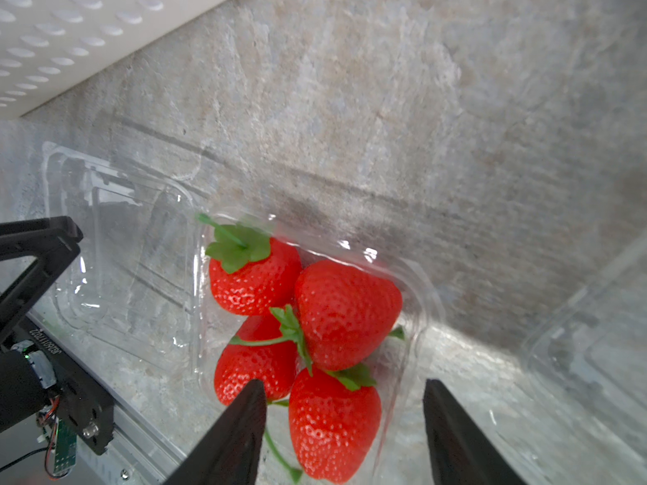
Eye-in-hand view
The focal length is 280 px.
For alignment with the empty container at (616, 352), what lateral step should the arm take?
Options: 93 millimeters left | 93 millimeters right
93 millimeters right

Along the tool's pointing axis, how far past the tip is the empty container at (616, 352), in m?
0.009 meters.

